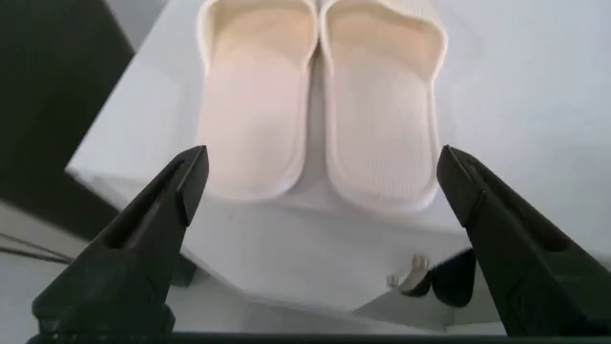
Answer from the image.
<question>Depth estimate for the point at (361,323), please. Write numbers in words.</question>
<answer>seven hundred fifty-four millimetres</answer>
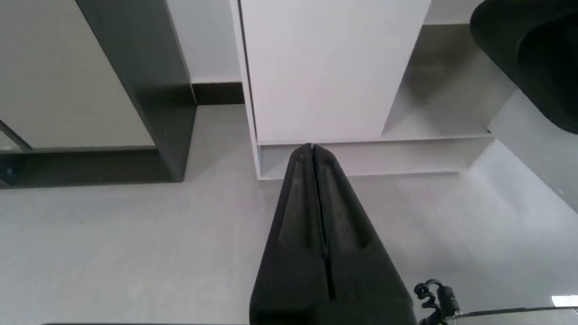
<question>Depth estimate for the point at (227,149), please. Write numbers in words.</question>
<answer>seven hundred thirty-five millimetres</answer>
